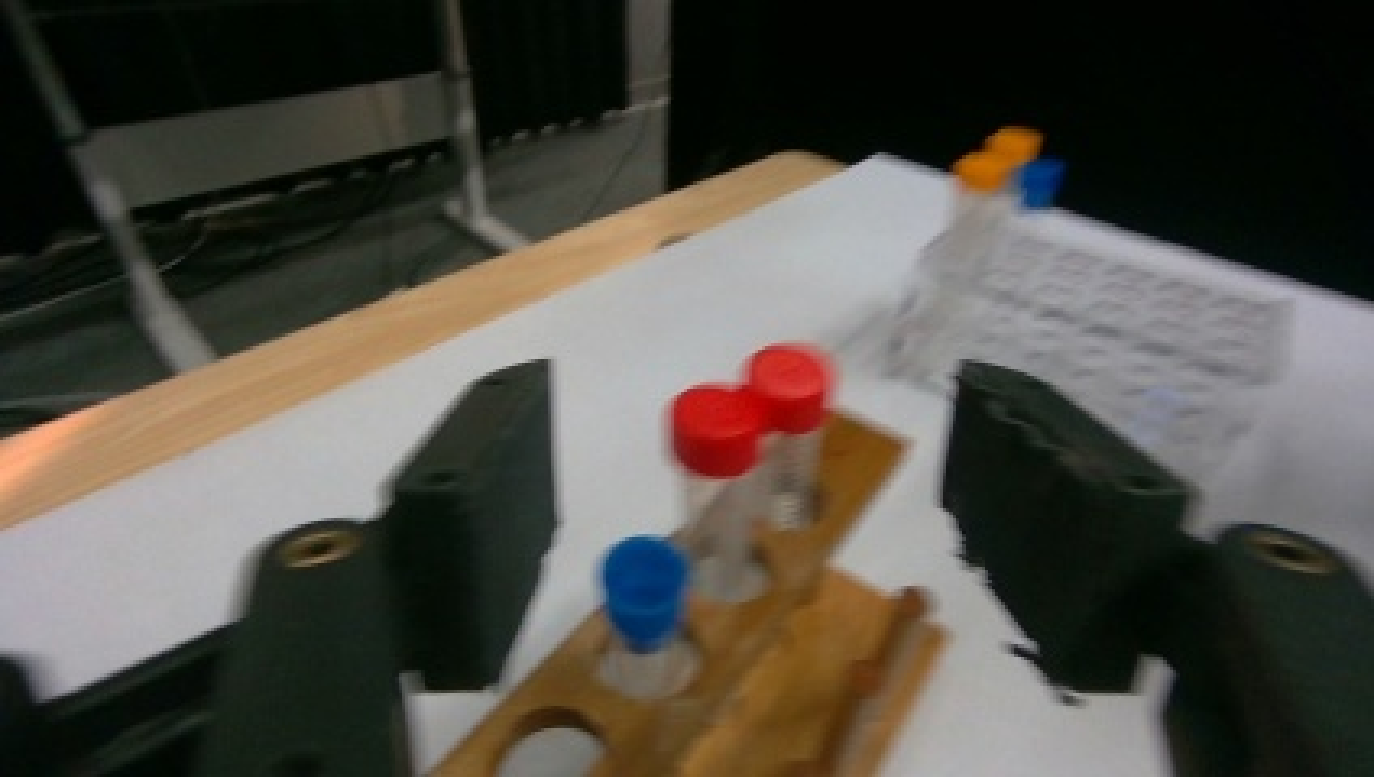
Grasp planning: width of the blue-capped tube located at (x=646, y=590)?
0.014 m.

How far into the scene is the blue-capped tube located at (x=646, y=590), counting from the camera?
0.124 m.

